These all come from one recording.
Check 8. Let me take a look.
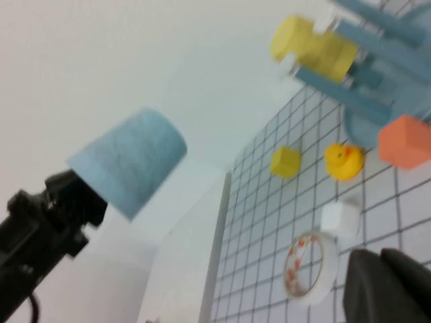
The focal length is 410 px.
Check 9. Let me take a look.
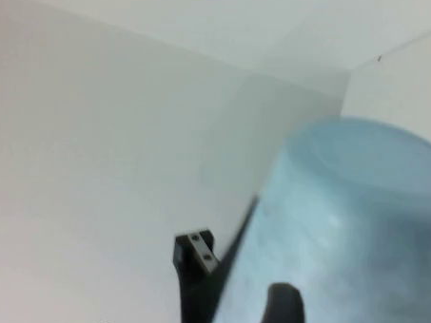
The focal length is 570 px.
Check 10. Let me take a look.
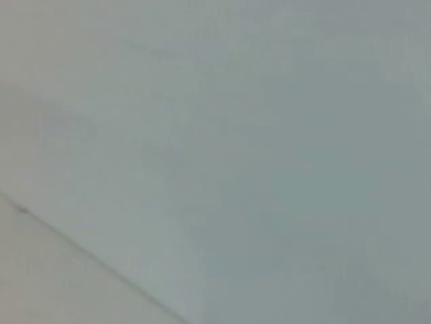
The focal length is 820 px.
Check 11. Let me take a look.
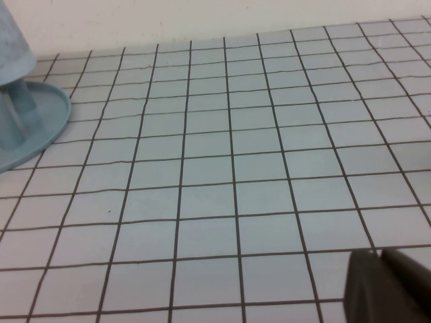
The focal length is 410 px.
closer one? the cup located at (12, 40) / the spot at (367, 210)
spot at (367, 210)

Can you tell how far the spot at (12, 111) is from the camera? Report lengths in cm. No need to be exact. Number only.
42

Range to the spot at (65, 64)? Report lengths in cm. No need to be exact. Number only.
50

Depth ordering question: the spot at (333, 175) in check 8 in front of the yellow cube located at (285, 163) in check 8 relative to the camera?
Yes

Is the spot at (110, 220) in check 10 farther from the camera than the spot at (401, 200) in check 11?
Yes

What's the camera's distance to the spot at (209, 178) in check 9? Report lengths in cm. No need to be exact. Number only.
129

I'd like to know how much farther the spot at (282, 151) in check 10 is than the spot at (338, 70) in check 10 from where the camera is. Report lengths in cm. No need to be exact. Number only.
7

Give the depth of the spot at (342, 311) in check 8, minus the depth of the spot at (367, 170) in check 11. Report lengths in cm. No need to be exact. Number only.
6

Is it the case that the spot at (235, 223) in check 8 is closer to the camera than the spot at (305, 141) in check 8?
No

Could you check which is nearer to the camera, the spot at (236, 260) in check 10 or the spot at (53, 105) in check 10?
spot at (236, 260) in check 10

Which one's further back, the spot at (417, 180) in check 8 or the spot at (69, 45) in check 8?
spot at (69, 45) in check 8

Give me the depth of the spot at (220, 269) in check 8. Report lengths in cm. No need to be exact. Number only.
72

